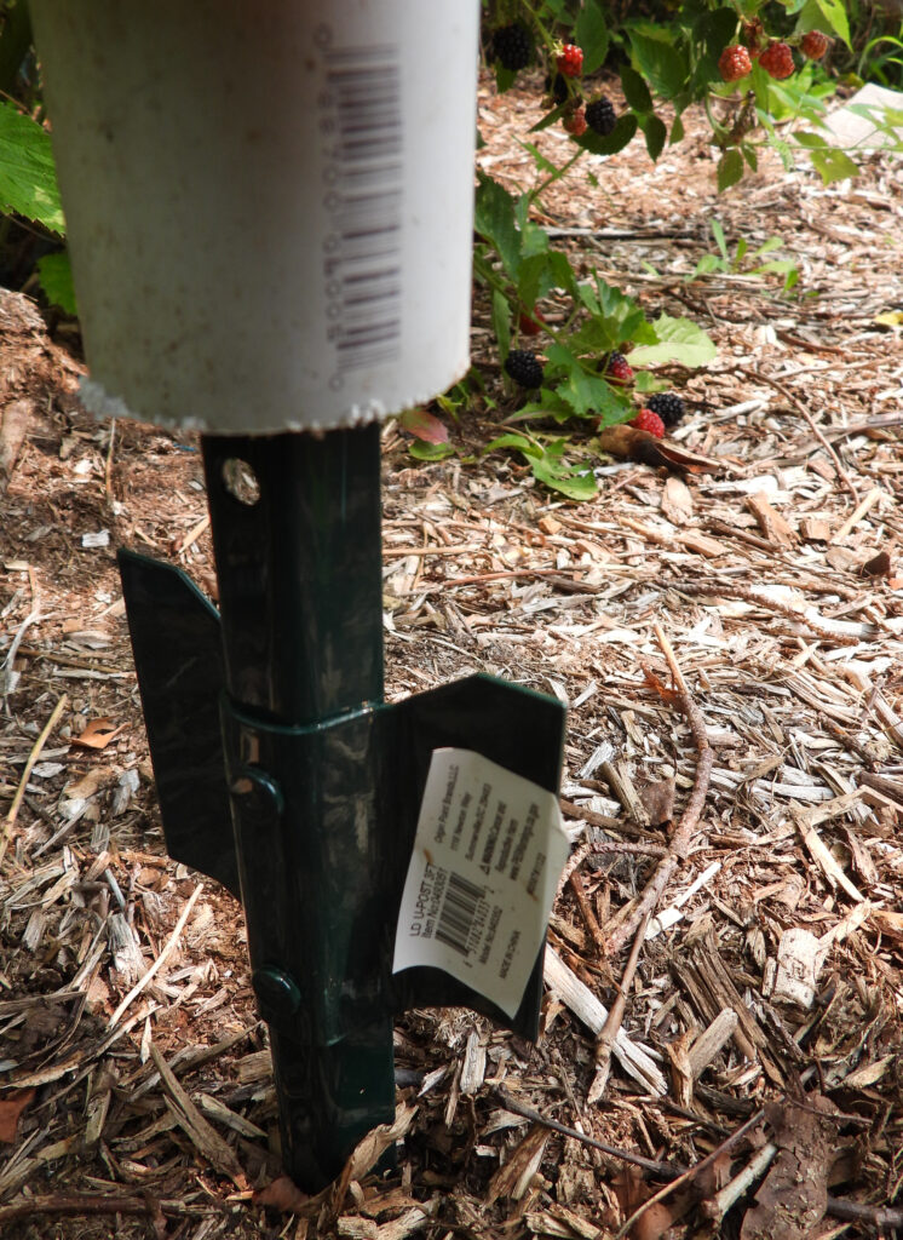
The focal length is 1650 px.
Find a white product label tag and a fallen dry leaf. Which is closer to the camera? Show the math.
White product label tag: at (479, 876), depth ≈ 34.4 cm
Fallen dry leaf: at (654, 451), depth ≈ 65.9 cm
Comparison: 34.4 < 65.9
Answer: white product label tag
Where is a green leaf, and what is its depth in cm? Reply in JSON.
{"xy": [498, 222], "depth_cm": 68.8}
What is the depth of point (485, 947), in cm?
34.8
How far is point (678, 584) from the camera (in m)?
0.58
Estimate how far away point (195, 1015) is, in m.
0.42
